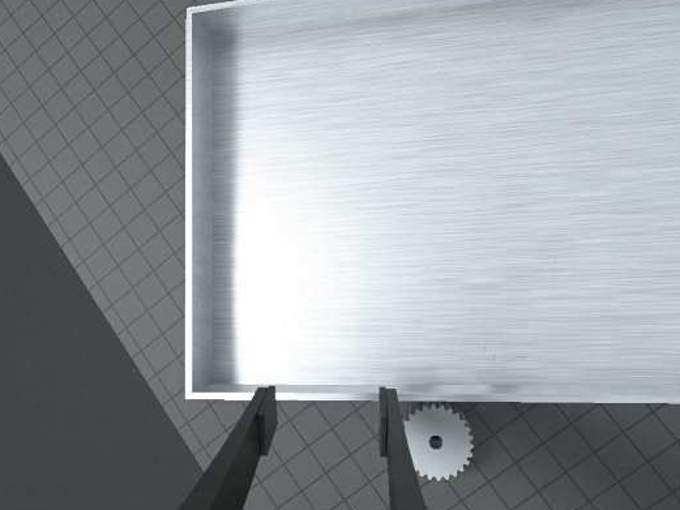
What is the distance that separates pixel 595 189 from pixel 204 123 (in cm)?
18.6

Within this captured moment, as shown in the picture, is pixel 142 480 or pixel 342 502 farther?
pixel 142 480

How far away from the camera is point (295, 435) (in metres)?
0.20

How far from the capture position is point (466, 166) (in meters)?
0.19

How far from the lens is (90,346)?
3.853 ft

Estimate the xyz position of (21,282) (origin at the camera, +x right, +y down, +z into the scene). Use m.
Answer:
(-0.909, 0.082, 1.243)

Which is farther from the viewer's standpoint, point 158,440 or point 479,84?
point 158,440

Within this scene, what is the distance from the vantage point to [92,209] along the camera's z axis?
236mm

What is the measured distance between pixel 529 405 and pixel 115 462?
126.1 cm

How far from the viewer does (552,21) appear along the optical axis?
19.3cm

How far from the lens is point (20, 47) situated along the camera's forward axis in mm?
257

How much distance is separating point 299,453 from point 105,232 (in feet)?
0.51

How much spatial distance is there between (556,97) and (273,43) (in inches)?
5.53

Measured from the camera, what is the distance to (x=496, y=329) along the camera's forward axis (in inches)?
7.18

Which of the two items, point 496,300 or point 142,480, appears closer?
point 496,300

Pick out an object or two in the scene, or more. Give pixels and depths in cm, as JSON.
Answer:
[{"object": "gear", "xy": [437, 450], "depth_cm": 17.2}, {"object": "tray", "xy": [487, 187], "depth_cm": 19.0}]

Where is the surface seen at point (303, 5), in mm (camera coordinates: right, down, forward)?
(-17, -117, 205)

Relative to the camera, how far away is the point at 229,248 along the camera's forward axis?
8.39 inches
